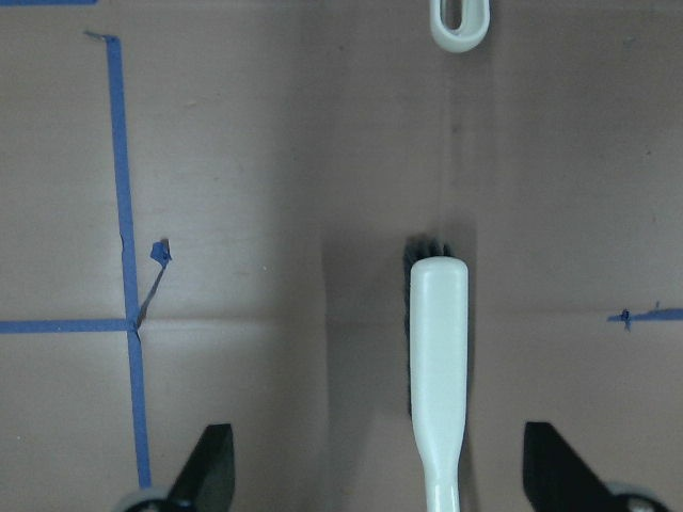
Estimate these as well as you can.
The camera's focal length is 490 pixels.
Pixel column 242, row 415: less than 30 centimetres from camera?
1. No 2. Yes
1. No
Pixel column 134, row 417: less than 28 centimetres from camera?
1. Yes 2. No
2. No
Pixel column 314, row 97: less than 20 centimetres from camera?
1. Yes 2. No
2. No
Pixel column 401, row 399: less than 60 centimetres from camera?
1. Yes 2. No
1. Yes
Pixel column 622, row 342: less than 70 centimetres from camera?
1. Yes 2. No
1. Yes
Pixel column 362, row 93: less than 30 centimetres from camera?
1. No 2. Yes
1. No
